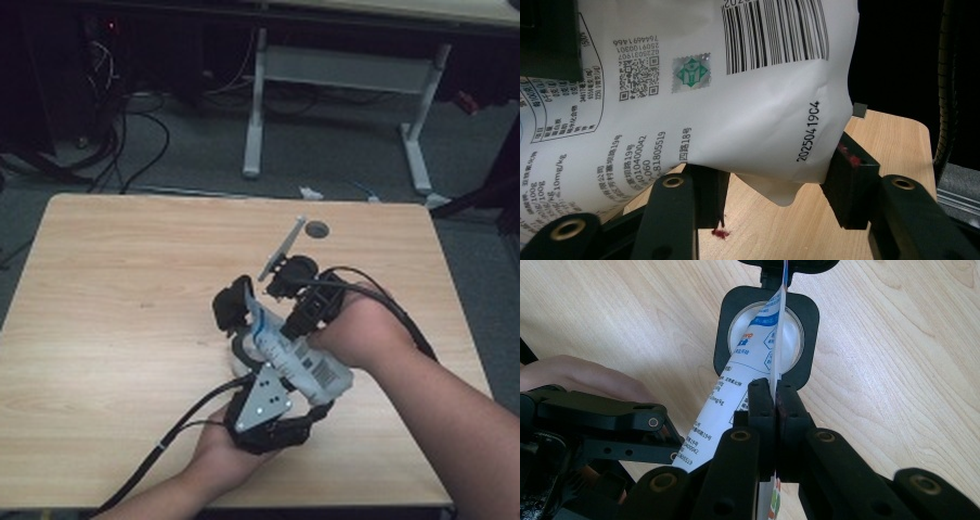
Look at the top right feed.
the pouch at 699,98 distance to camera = 2.7 inches
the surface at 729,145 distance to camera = 2.5 inches
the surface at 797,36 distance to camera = 2.5 inches
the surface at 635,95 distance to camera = 2.9 inches
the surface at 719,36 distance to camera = 2.8 inches
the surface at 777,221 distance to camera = 8.0 inches
